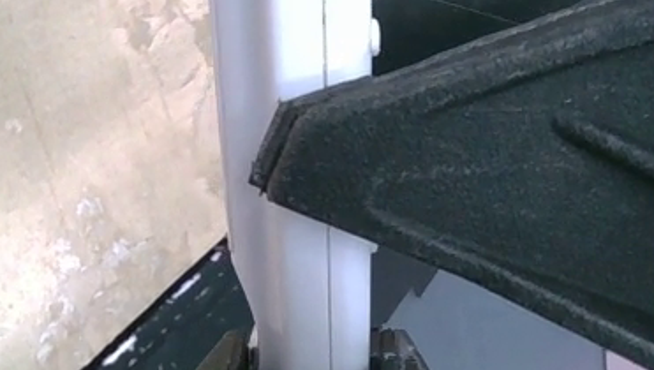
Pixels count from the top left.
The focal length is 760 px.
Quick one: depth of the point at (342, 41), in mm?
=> 97 millimeters from the camera.
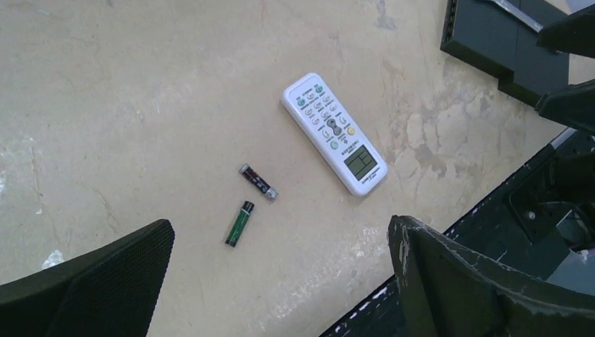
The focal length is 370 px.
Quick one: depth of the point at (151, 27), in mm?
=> 346 millimeters from the camera.
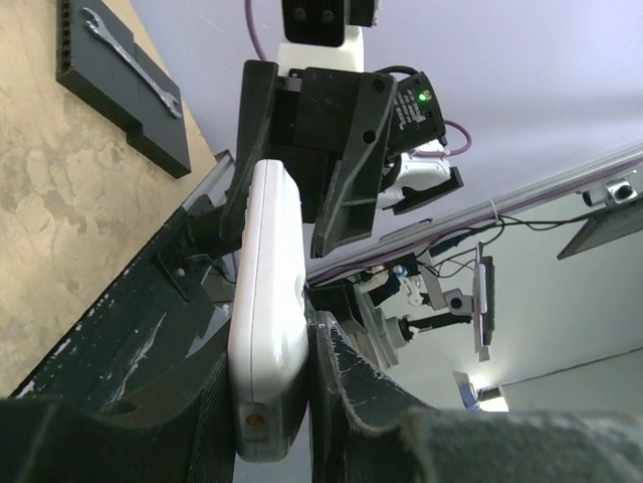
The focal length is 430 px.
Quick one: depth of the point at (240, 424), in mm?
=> 107 millimeters from the camera.
